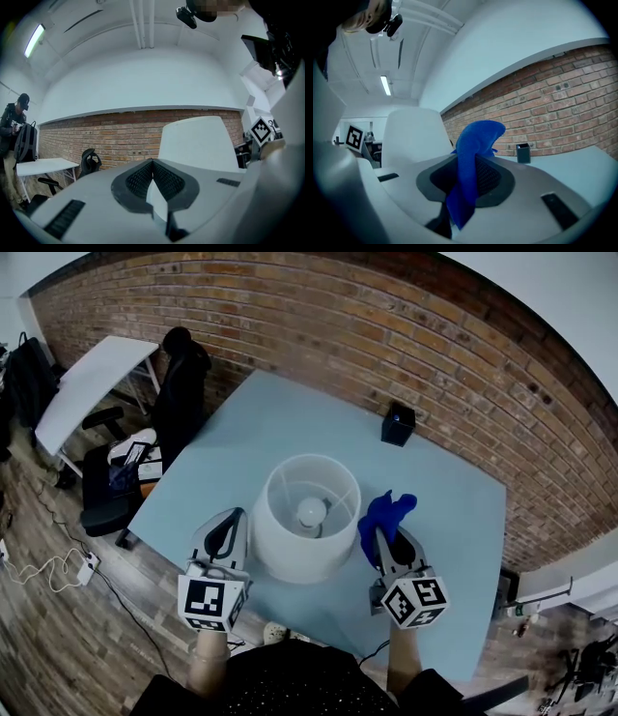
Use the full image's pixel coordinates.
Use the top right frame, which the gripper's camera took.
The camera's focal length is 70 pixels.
Looking at this photo, what's the depth of the cloth located at (472, 157)? Measure in centimetres.
Around 9.6 centimeters
Looking at this photo, what's the depth of pixel (466, 60)? Measure in centimetres.
Around 70.3 centimeters
Looking at this photo, what's the depth of pixel (530, 156)? Measure in centimetres.
Around 35.0 centimeters
Looking at this photo, what's the depth of pixel (421, 65)? Measure in centimetres.
Around 174.2 centimeters
Looking at this photo, what's the depth of pixel (499, 146)? Measure in centimetres.
Around 62.1 centimeters
Looking at this photo, what's the depth of pixel (502, 76)? Measure in centimetres.
Around 51.2 centimeters
depth of pixel (485, 97)
Measure in centimetres.
Around 72.1 centimeters
what is distance of pixel (494, 86) to the camera
Measure in centimetres.
Around 64.0 centimeters
